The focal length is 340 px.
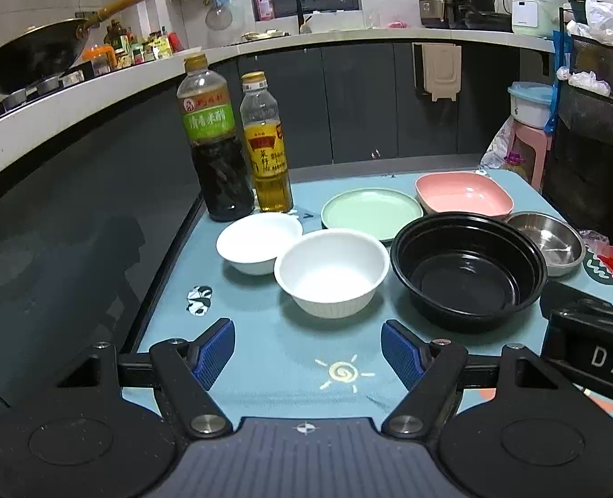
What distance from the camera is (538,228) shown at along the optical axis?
396 millimetres

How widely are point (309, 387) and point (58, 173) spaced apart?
15.50 inches

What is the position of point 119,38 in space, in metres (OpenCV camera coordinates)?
(-0.738, -0.832, 0.991)

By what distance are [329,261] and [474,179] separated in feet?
0.991

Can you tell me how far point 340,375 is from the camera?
0.284 m

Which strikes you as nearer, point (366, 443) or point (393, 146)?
point (366, 443)

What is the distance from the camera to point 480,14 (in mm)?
1021

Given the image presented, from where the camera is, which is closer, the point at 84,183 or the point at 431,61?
the point at 84,183

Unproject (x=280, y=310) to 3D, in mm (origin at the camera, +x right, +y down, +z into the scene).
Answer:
(-28, 66, 361)

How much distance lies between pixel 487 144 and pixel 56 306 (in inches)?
75.38

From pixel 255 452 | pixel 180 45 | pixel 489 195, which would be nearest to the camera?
pixel 255 452

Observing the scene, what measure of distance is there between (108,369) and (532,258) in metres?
0.376

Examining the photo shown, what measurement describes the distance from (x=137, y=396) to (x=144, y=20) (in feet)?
5.834

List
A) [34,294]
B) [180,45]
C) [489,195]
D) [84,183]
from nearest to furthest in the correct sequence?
[34,294] → [84,183] → [489,195] → [180,45]

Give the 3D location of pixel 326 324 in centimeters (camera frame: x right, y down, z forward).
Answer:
(2.0, 7.6, 33.7)

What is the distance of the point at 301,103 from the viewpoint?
1522 millimetres

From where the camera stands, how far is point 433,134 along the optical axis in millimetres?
1591

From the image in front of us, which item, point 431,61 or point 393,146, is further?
point 393,146

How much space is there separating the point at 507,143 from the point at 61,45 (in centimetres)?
159.7

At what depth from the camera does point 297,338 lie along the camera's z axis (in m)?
0.326

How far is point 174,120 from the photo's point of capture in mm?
712

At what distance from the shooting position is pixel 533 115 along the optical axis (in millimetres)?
966

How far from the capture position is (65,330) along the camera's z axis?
339 millimetres
